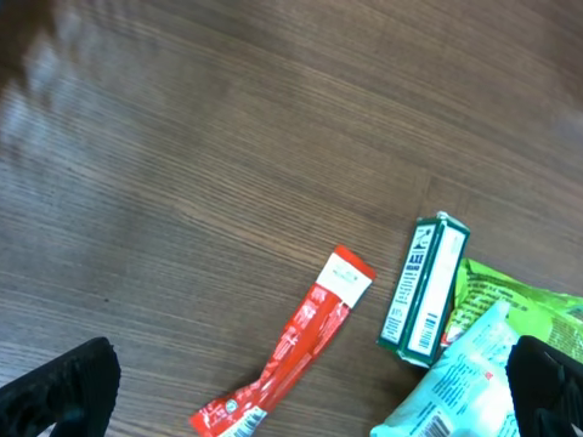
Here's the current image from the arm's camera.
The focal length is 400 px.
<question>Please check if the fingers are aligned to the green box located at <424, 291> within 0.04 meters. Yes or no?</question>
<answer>No</answer>
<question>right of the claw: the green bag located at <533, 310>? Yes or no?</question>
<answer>Yes</answer>
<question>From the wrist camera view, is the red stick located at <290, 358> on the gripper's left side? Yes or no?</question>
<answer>Yes</answer>
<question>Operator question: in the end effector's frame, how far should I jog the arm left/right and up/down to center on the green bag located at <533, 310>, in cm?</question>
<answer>Right 15.2 centimeters, down 10.4 centimeters</answer>
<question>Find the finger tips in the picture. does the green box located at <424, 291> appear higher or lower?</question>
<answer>Higher</answer>
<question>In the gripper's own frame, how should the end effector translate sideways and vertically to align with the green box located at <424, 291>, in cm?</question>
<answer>Right 7.0 centimeters, down 8.1 centimeters</answer>
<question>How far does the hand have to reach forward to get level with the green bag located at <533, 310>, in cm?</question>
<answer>14.7 centimeters</answer>
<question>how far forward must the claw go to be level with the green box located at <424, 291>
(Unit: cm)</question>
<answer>13.6 centimeters</answer>
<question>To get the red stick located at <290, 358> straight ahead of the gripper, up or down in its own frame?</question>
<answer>Down</answer>
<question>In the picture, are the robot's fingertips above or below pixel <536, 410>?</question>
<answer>Above</answer>
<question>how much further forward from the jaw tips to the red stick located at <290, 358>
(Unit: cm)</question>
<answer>11.1 centimeters</answer>
